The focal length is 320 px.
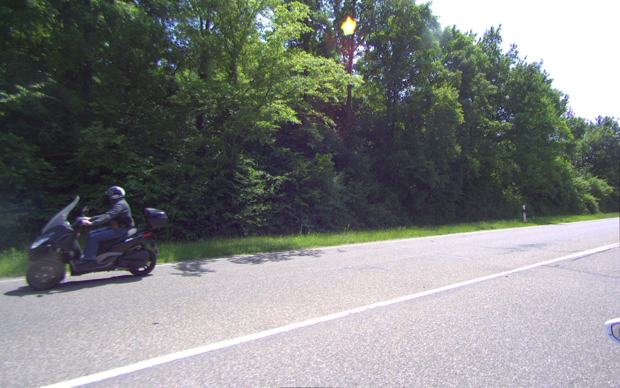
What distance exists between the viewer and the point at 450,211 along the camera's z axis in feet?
72.4

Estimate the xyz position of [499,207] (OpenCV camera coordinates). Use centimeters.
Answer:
(1588, 93, 2696)

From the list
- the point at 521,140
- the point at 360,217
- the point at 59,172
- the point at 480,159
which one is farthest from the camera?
the point at 521,140

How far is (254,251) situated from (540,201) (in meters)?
35.8

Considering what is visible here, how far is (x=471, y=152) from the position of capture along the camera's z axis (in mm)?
23176

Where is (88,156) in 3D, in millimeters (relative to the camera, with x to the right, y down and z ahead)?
(-7271, -1240, 10316)

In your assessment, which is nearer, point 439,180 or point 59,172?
point 59,172

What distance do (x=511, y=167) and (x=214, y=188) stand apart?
2475 cm

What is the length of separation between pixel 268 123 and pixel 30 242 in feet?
27.6

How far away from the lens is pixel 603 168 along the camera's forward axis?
4840cm

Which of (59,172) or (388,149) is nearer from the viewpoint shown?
(59,172)

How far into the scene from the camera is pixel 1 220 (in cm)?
837

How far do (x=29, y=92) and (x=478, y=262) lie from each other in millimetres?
12156

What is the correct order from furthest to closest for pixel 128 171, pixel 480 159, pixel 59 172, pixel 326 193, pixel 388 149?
pixel 480 159 > pixel 388 149 > pixel 326 193 > pixel 59 172 > pixel 128 171

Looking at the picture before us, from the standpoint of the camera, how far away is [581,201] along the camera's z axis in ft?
129

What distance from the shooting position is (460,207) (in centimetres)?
2391

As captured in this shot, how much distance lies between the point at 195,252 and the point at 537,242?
36.1 feet

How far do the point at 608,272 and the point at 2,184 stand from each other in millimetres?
15417

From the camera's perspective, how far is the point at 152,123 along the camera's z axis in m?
13.5

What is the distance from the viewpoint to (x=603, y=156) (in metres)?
50.4

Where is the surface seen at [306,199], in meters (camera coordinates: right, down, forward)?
(-0.31, 0.12, 15.69)

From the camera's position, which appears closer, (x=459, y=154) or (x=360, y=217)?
(x=360, y=217)

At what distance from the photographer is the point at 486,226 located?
1701cm
